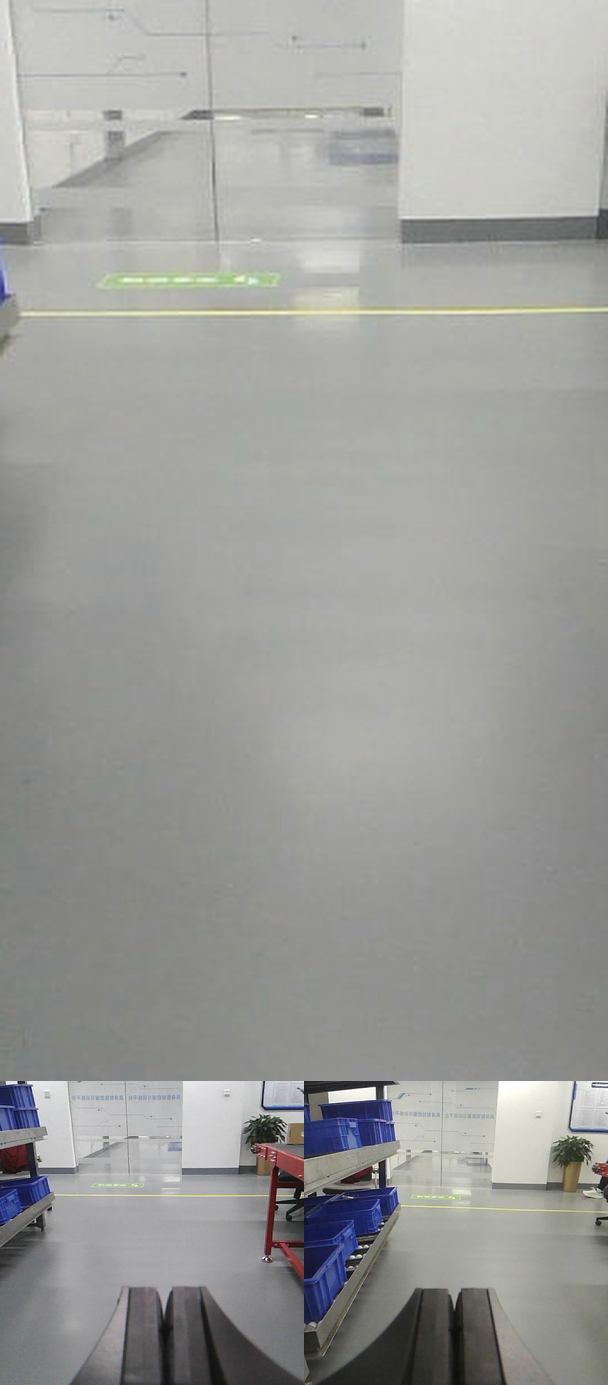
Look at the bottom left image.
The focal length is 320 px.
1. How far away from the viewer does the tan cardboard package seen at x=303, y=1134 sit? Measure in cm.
Roughly 229.0 centimeters.
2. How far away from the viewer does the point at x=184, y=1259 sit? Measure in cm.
Roughly 229.5 centimeters.
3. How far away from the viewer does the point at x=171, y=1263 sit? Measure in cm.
Roughly 223.5 centimeters.
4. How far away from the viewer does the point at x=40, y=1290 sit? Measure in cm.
Roughly 195.2 centimeters.
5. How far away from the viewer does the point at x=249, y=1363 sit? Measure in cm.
Roughly 7.8 centimeters.
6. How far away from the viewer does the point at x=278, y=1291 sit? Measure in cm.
Roughly 186.1 centimeters.
